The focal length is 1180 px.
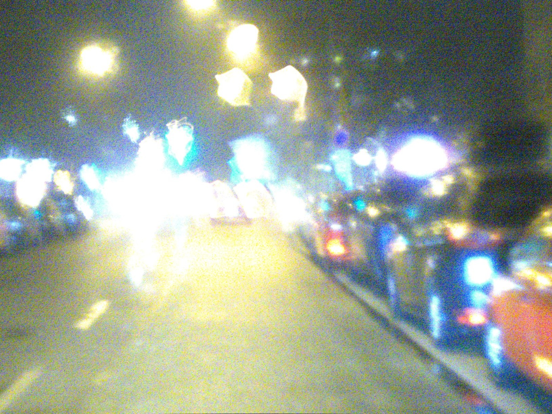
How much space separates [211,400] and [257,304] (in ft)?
23.8

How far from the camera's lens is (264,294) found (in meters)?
17.1

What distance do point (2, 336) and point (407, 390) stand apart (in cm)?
469

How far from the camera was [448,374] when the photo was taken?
10300 millimetres

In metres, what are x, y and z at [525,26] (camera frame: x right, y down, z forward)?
(2.73, -1.97, 13.00)

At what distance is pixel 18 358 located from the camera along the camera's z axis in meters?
10.6

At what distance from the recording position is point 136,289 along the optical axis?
57.1 ft

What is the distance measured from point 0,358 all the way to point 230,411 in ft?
10.1

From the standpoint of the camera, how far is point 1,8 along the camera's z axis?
38.9 metres

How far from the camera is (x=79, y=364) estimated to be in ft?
32.8

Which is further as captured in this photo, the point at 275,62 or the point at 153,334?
the point at 275,62

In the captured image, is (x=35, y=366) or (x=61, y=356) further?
(x=61, y=356)

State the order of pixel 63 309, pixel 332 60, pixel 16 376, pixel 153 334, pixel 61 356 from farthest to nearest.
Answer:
pixel 332 60 > pixel 63 309 > pixel 153 334 > pixel 61 356 > pixel 16 376

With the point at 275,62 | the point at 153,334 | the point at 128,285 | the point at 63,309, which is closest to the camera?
the point at 153,334

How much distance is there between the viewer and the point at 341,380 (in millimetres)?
9588

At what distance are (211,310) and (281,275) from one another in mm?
6372

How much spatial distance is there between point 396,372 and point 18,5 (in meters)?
30.8

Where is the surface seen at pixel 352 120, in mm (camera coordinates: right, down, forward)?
(2147, -2418, 33235)

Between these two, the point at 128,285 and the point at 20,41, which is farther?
the point at 20,41

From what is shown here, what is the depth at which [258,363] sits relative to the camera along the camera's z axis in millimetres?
10526

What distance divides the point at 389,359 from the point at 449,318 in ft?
2.14

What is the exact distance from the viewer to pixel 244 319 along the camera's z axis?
44.5 ft

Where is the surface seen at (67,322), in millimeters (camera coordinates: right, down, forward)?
(-2349, 1289, 13292)
